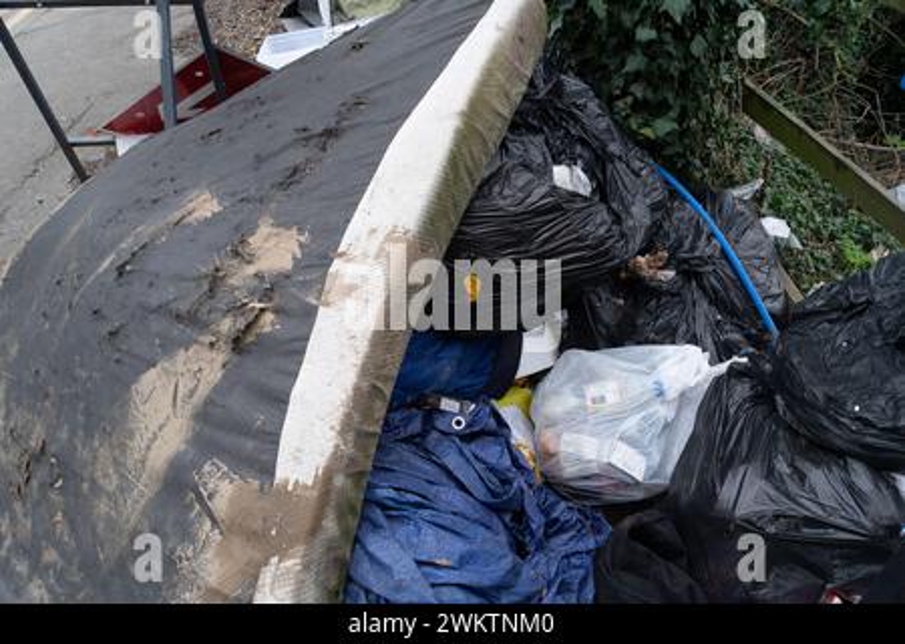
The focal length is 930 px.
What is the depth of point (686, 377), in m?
2.165
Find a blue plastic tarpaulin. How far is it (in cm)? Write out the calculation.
Pixel: (465, 520)
Edge pixels: (369, 486), (592, 564)
Size in the image = √((592 − 369)² + (564 − 486)²) = 236 px
Actual size ≈ 48.1 cm
Depth = focal length × actual size / size in the image = 930 × 48.1 / 236 = 189.5 cm
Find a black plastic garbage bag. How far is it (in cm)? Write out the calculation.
Pixel: (558, 202)
Edge pixels: (495, 306), (606, 113)
Size in the image = √((606 − 495)² + (306 − 113)²) = 223 px
Actual size ≈ 53.1 cm
Depth = focal length × actual size / size in the image = 930 × 53.1 / 223 = 221.4 cm
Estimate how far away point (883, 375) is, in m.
1.919
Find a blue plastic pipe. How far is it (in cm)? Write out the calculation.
Pixel: (727, 250)
Edge pixels: (658, 166), (777, 337)
Size in the image = √((777 − 658)² + (337 − 166)²) = 208 px
Actual size ≈ 56.1 cm
Depth = focal length × actual size / size in the image = 930 × 56.1 / 208 = 250.8 cm
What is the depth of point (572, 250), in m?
2.129
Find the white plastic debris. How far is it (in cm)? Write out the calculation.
Pixel: (302, 43)
Edge pixels: (256, 59), (375, 19)
Size in the image = √((375 − 256)² + (59 − 19)²) = 126 px
Actual size ≈ 50.7 cm
Depth = focal length × actual size / size in the image = 930 × 50.7 / 126 = 374.2 cm
